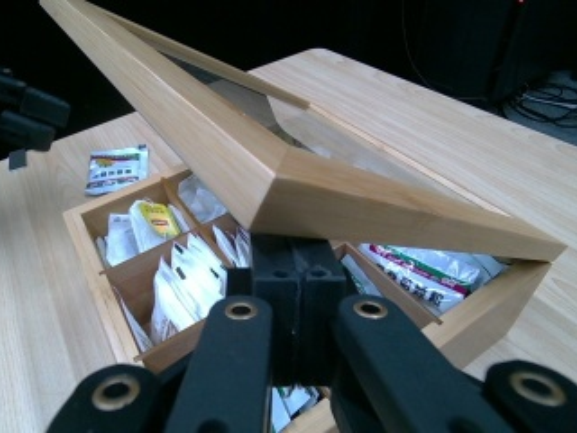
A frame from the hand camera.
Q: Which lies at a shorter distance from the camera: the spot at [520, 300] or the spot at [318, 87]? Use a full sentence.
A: Measured from the camera, the closer of the spot at [520, 300] and the spot at [318, 87] is the spot at [520, 300].
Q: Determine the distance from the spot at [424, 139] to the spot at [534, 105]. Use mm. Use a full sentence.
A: From the spot at [424, 139] to the spot at [534, 105] it is 1686 mm.
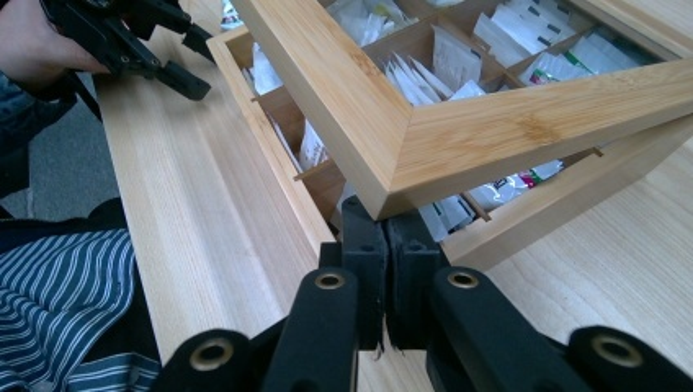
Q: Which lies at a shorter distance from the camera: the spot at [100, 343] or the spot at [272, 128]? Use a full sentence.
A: Measured from the camera, the closer of the spot at [100, 343] and the spot at [272, 128] is the spot at [272, 128].
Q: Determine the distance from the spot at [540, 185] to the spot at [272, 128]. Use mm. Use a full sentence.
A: From the spot at [540, 185] to the spot at [272, 128] it is 148 mm.
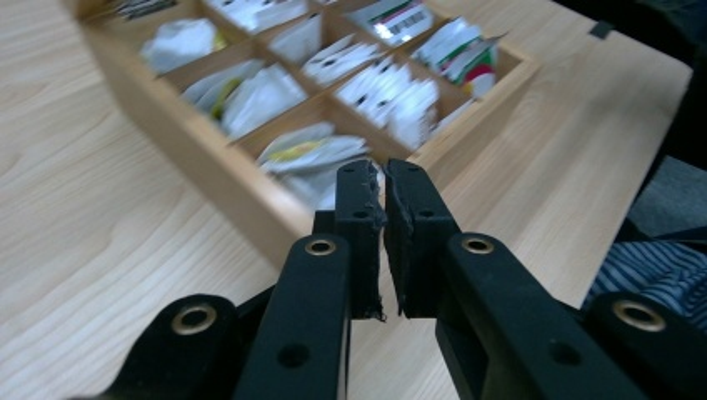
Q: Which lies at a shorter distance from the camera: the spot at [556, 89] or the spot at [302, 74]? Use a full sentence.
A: Measured from the camera, the closer of the spot at [556, 89] and the spot at [302, 74] is the spot at [302, 74].
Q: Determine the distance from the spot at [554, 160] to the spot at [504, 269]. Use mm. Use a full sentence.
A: From the spot at [554, 160] to the spot at [504, 269] it is 292 mm.
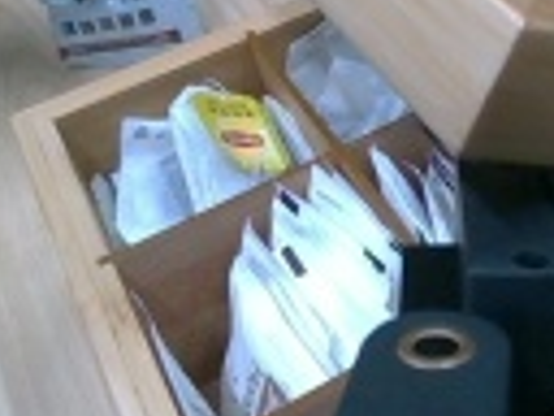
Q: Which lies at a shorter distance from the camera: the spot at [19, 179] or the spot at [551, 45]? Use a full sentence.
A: Measured from the camera, the closer of the spot at [19, 179] and the spot at [551, 45] is the spot at [551, 45].
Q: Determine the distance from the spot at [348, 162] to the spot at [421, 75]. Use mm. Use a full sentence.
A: From the spot at [348, 162] to the spot at [421, 75] it is 180 mm.
